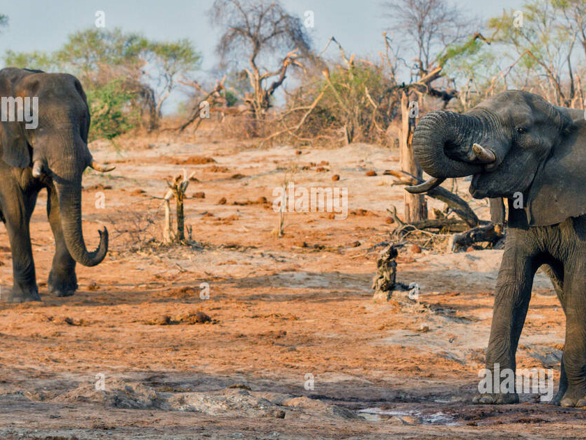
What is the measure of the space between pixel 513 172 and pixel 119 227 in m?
12.5

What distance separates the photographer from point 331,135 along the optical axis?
29226 millimetres

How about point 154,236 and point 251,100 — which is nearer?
point 154,236

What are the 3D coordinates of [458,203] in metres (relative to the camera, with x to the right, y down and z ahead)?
(2.28, -0.22, 13.29)

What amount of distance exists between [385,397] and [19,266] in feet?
18.3

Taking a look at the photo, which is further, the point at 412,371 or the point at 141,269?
the point at 141,269

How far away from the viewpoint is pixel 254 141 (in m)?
31.6

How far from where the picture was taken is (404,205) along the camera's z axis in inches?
693

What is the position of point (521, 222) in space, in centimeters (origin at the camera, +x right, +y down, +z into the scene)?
(153, 2, 645)

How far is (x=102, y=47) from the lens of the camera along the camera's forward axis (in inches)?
1733

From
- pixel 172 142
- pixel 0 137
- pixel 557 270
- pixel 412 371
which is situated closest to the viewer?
pixel 557 270

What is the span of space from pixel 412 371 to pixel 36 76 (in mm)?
5784

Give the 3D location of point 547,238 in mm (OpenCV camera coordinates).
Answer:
(1714, 127, 6485)

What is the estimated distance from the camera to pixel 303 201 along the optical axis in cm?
2043

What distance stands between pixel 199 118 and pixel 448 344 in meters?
26.7

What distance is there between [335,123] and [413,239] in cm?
1528

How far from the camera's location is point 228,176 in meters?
24.5

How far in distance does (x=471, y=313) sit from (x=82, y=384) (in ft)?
16.4

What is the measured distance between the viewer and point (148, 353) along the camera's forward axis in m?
8.76

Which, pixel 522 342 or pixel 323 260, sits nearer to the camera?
pixel 522 342

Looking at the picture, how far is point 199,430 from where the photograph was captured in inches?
209

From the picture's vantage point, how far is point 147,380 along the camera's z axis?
758 cm

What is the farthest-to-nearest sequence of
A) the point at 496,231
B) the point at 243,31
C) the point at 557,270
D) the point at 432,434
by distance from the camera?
the point at 243,31 > the point at 496,231 > the point at 557,270 > the point at 432,434
